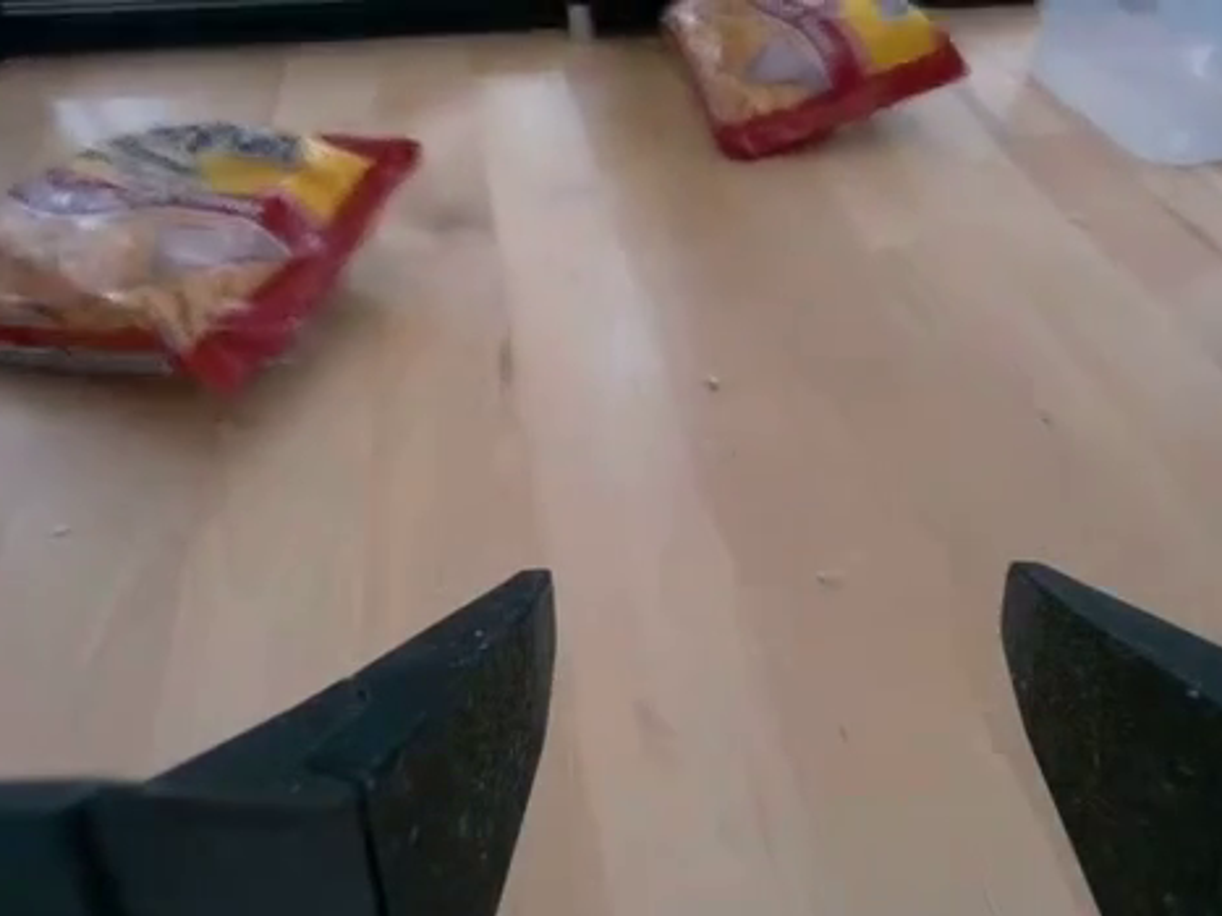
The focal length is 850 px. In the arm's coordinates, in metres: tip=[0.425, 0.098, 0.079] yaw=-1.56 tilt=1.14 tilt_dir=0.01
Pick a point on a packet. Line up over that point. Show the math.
Packet: at (155, 260)
Going straight down, the gripper lands at: (750, 873)
Gap right in the picture ≈ -0.165 m
Gap up in the picture ≈ 0.149 m
Picture right, in the arm's axes = (cos(yaw), sin(yaw)) = (cos(-1.56), sin(-1.56)) = (0.011, -1.000)
Picture up, in the arm's axes = (-sin(yaw), cos(yaw)) = (1.000, 0.011)
Move = gap right × picture right + gap up × picture up = -0.165 × (0.011, -1.000) + 0.149 × (1.000, 0.011) = (0.147, 0.167) m
New position = tip + move = (0.425, 0.098) + (0.147, 0.167) = (0.572, 0.265) m
Length of the move = √(0.147² + 0.167²) = 0.222 m
Already lined up (within 0.02 m)? 0.222 ≥ 0.02, so no
